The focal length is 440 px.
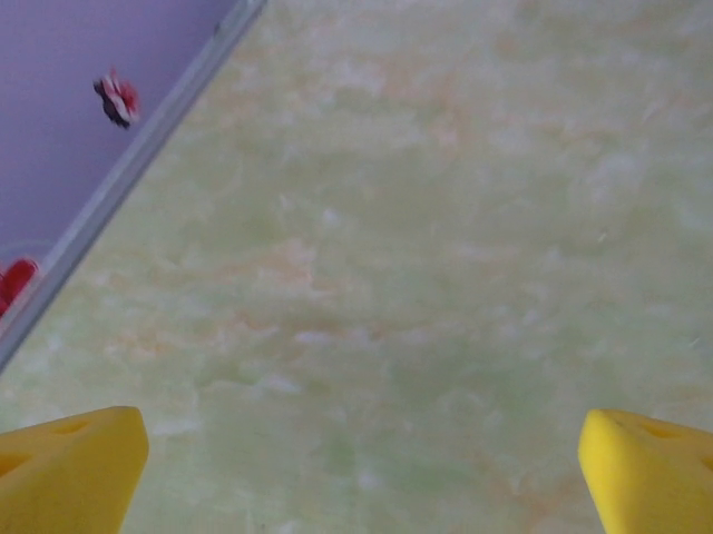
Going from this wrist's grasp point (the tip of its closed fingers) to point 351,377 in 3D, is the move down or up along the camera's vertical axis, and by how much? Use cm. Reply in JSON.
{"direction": "down", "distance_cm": 1.9}

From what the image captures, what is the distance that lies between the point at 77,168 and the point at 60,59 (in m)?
0.073

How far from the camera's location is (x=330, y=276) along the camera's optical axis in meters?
0.223

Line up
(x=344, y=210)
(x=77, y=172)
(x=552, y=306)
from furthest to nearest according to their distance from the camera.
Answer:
(x=77, y=172) → (x=344, y=210) → (x=552, y=306)

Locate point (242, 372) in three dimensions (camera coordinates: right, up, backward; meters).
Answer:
(-0.053, -0.049, -0.201)

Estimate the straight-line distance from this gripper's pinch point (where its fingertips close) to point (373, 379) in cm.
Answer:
9.8

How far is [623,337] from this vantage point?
187 mm

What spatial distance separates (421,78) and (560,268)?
0.167 m

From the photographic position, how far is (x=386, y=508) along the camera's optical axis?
16.4cm

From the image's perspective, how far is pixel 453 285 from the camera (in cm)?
21.1

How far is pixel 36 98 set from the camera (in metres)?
0.286

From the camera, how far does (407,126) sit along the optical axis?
0.901 feet

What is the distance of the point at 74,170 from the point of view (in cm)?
31.9

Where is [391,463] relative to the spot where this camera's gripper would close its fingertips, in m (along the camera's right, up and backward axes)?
(0.013, -0.048, -0.077)

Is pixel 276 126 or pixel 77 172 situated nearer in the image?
pixel 276 126

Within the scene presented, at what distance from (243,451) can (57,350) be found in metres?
0.116

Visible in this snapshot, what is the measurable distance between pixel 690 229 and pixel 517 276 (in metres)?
0.088

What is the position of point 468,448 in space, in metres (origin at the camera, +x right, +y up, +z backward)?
(0.044, -0.072, -0.172)

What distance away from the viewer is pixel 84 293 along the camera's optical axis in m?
0.238

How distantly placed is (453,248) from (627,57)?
0.190 metres

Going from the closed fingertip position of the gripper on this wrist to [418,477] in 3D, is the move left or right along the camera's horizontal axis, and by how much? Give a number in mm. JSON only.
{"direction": "right", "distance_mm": 23}

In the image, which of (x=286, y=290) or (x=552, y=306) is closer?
(x=552, y=306)

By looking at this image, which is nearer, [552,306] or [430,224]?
[552,306]

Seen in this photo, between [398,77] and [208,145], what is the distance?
13.7 cm

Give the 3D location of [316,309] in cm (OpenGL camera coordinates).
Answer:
(-1.9, -2.1, -21.3)

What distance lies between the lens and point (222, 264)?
235 millimetres

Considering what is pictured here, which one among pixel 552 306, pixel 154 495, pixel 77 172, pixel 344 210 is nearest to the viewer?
pixel 154 495
